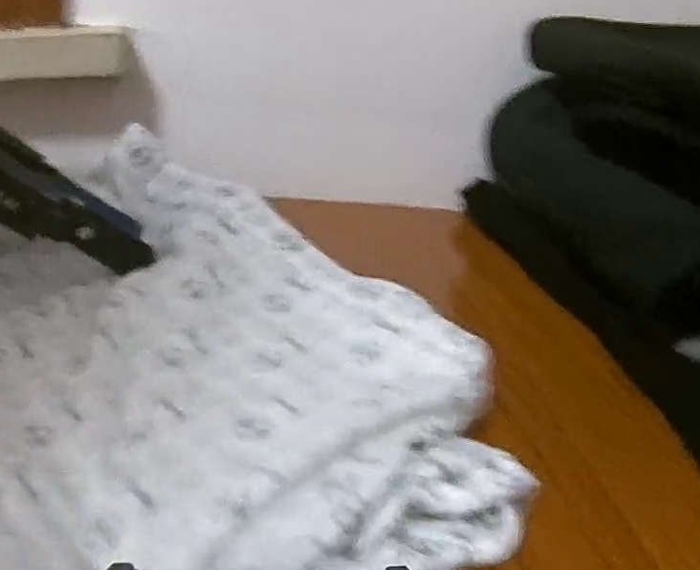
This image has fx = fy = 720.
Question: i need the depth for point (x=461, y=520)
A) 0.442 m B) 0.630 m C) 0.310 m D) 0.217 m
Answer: D) 0.217 m

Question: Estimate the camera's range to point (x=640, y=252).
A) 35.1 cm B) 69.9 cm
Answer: A) 35.1 cm

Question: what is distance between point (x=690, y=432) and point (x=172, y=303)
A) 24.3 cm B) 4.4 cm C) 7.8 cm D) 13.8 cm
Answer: A) 24.3 cm

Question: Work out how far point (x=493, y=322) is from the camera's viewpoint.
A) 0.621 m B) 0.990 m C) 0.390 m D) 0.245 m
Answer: C) 0.390 m

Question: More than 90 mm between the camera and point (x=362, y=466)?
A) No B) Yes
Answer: B) Yes

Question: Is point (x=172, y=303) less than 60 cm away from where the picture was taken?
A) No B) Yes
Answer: B) Yes

